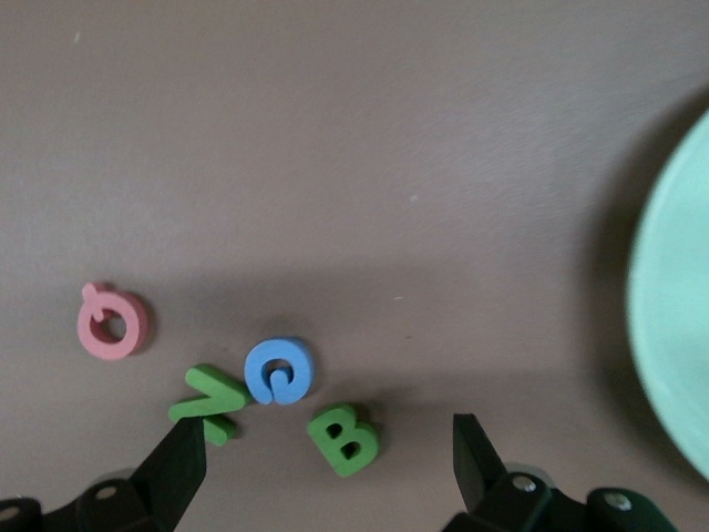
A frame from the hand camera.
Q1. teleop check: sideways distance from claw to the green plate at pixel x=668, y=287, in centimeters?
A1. Right: 14.1 cm

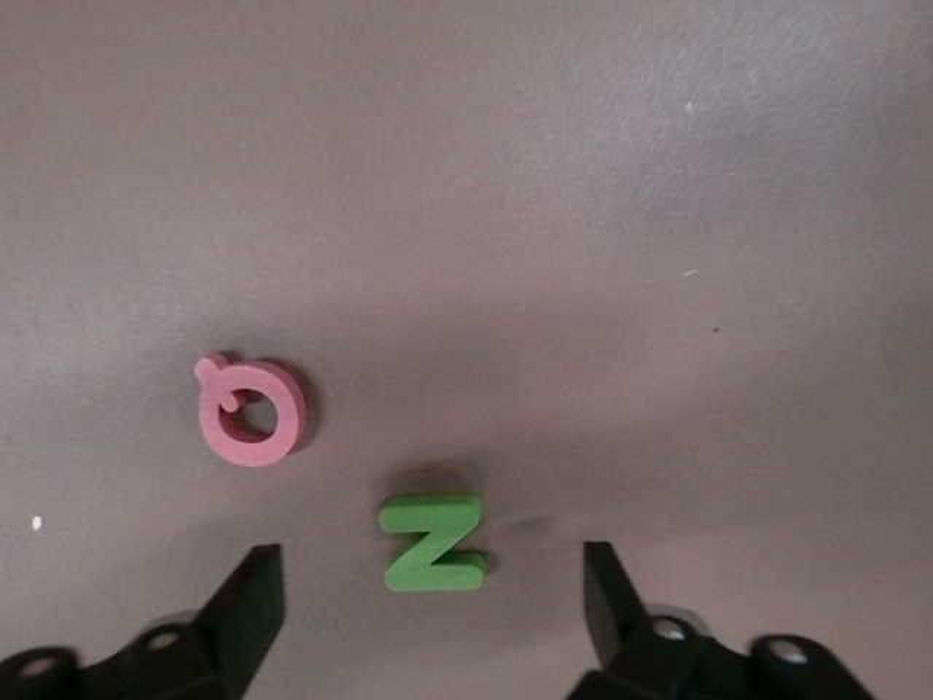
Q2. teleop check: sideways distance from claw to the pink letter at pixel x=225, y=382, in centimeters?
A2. Left: 6.4 cm

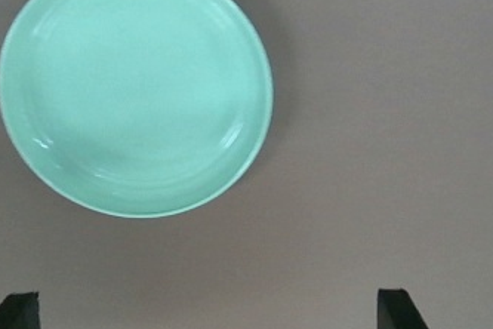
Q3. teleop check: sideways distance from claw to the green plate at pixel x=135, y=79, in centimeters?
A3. Left: 7.1 cm

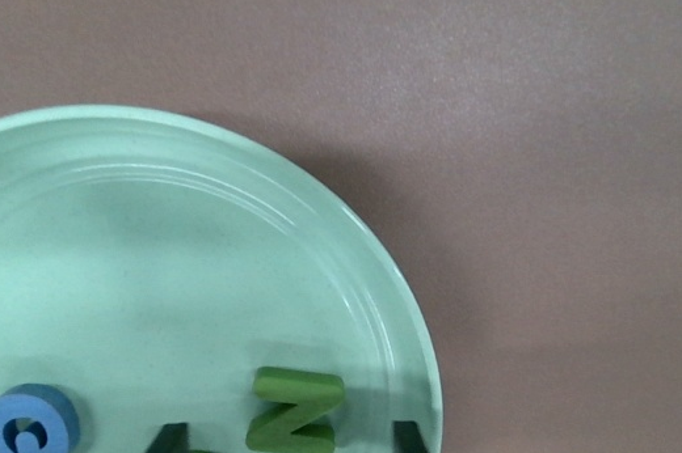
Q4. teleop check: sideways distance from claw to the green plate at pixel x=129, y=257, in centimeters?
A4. Left: 5.3 cm

